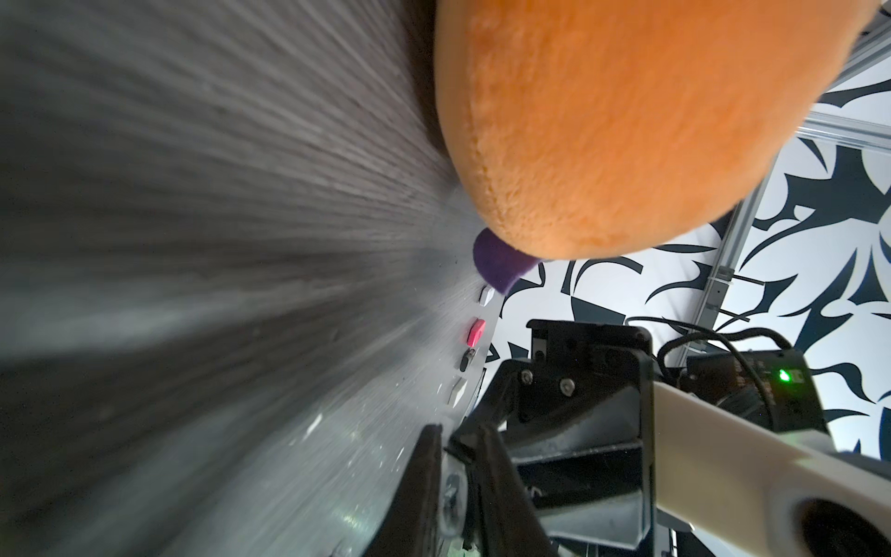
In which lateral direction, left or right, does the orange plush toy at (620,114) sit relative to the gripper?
It's right for the orange plush toy at (620,114).

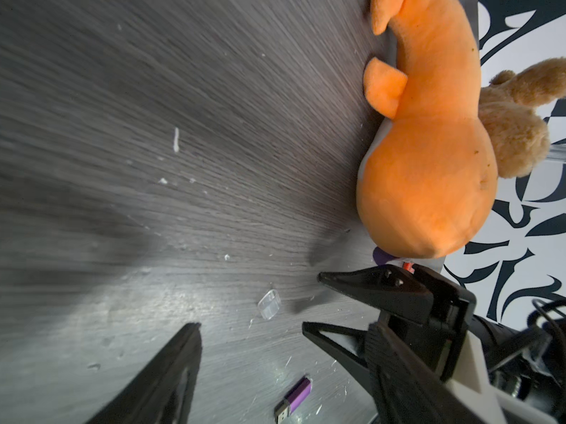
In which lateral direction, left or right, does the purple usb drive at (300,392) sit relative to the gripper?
It's right for the purple usb drive at (300,392).

